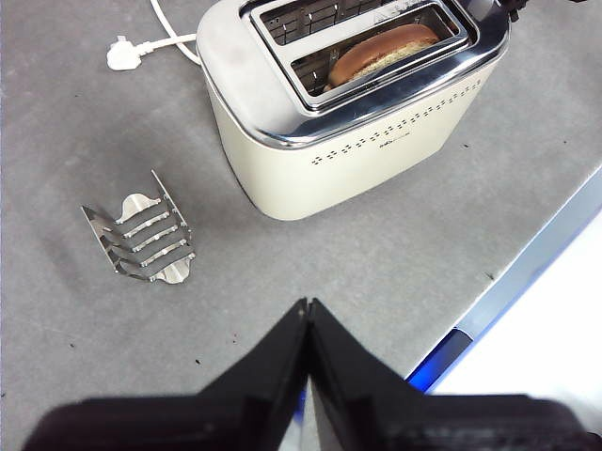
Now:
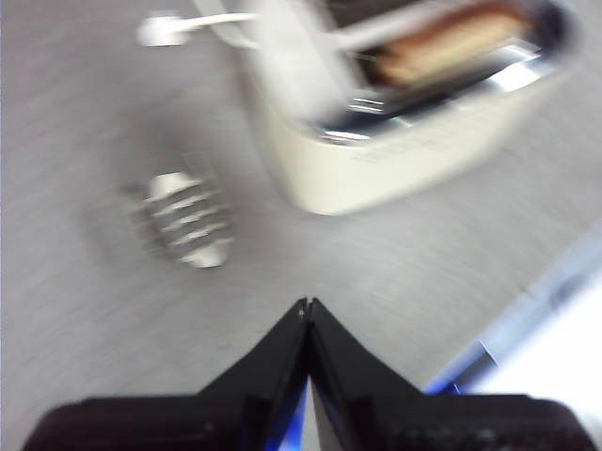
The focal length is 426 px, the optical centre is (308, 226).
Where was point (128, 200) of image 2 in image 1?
[97, 223]
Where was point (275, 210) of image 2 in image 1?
[242, 221]
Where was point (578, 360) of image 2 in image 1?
[548, 340]
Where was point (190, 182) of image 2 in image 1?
[157, 200]
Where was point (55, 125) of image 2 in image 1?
[21, 156]
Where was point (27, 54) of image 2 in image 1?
out of view
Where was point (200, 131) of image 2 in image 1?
[164, 150]
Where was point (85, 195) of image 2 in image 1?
[53, 222]
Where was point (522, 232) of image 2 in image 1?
[483, 221]
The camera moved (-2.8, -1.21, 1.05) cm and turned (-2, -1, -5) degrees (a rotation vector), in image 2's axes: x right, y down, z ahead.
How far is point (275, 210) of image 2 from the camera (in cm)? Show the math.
Match in image 1: (242, 221)
Lens distortion: small
Corrected for the turn = (242, 221) rotated by (2, 1, 5) degrees = (251, 201)
Disparity in x = 251 - 275 = -24 px
Pixels from centre = 251 - 308 = -57 px
Depth = (focal length * move right - pixels from centre * move ahead) / disparity = (426 * (-2.8) - (-57) * 1.05) / (-24) = (-1192.8 - (-59.85)) / (-24) = -1132.95 / (-24) = 47.2 cm
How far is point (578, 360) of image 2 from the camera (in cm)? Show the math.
Match in image 1: (548, 340)
Lens distortion: small
Corrected for the turn = (548, 340) rotated by (2, 1, 5) degrees = (545, 346)
Disparity in x = 545 - 578 = -33 px
Pixels from centre = 545 - 308 = 237 px
Depth = (focal length * move right - pixels from centre * move ahead) / disparity = (426 * (-2.8) - 237 * 1.05) / (-33) = (-1192.8 - 248.85) / (-33) = -1441.65 / (-33) = 43.7 cm
